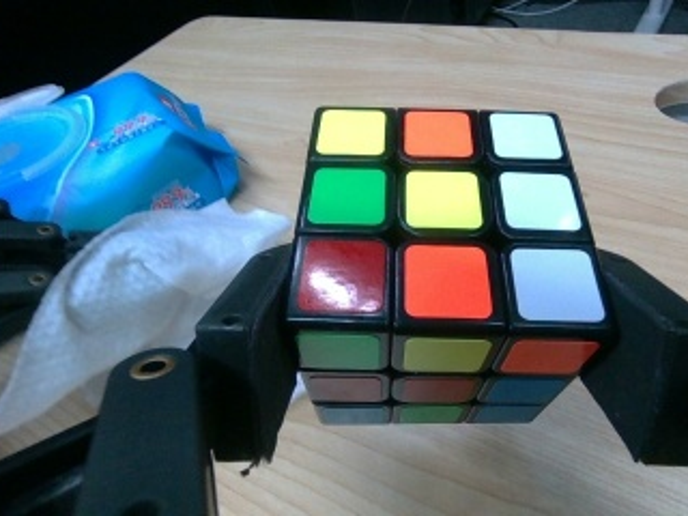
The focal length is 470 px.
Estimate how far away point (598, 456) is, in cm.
16.6
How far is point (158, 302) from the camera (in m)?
0.171
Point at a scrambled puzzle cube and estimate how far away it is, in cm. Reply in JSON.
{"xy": [450, 321], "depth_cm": 6.8}
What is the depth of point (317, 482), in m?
0.178
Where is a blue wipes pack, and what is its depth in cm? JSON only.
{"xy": [108, 153], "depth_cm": 25.4}
